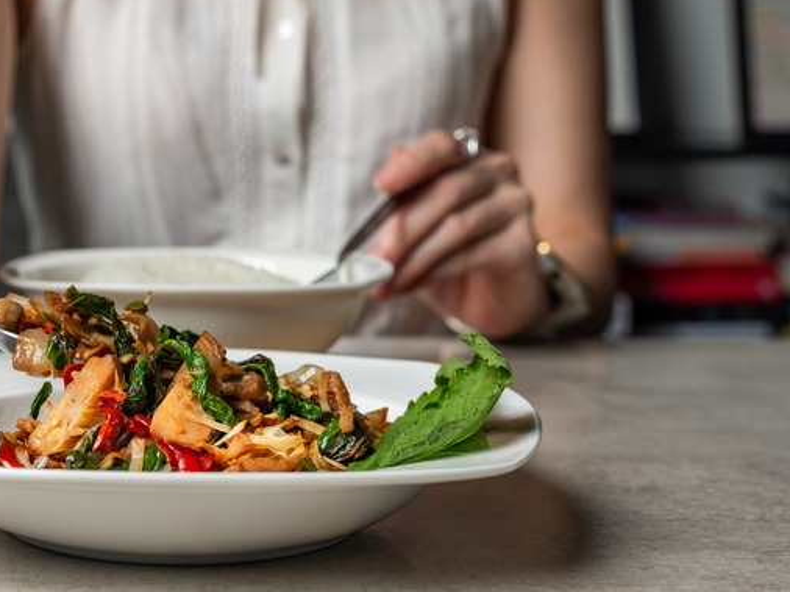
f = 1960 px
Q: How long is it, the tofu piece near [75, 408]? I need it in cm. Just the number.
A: 3.9
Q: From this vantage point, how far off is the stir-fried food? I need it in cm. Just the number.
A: 65.3
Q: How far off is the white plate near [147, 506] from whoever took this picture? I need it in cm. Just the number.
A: 58.5
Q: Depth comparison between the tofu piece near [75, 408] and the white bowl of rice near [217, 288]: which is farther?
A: white bowl of rice
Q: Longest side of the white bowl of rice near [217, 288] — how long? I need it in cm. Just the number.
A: 16.1
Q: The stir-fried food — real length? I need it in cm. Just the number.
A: 15.7
